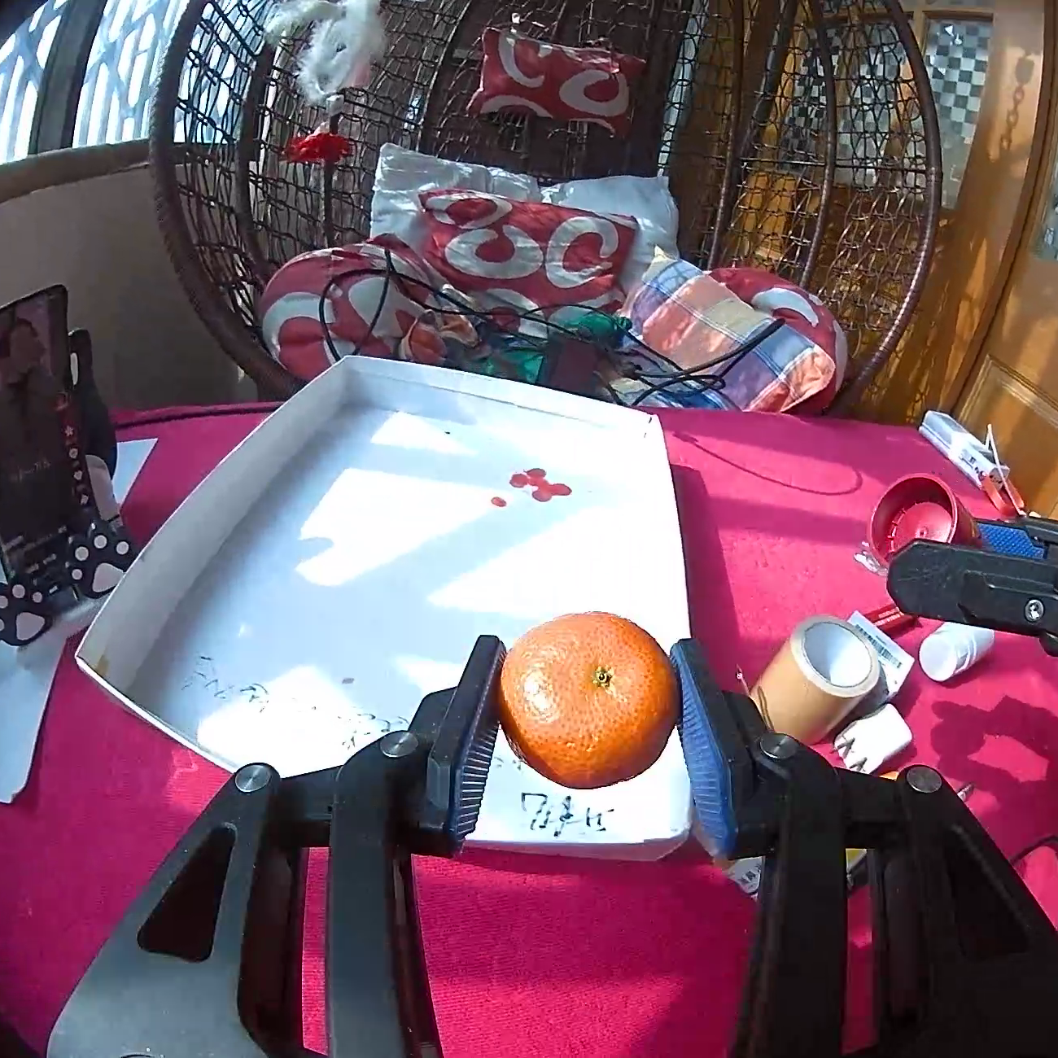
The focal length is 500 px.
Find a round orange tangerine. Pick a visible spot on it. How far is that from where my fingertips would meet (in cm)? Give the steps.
Where the fingertips would meet: at (585, 662), depth ~ 13.1 cm
Round orange tangerine: at (588, 698), depth ~ 9.5 cm
Ahead = object depth - fingertip depth = 9.5 - 13.1 = -3.6 cm
Right of the fingertips ~ 0.1 cm
Down from the fingertips ~ -0.2 cm
Distance = sqrt(ahead**2 + right**2 + down**2) = sqrt((-3.6)**2 + 0.1**2 + (-0.2)**2) = 3.6 cm
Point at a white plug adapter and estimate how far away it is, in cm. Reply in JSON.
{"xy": [873, 737], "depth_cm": 19.9}
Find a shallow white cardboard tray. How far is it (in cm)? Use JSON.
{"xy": [397, 562], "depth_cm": 25.1}
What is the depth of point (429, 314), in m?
0.436
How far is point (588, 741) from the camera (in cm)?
9.1
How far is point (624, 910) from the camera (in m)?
0.147
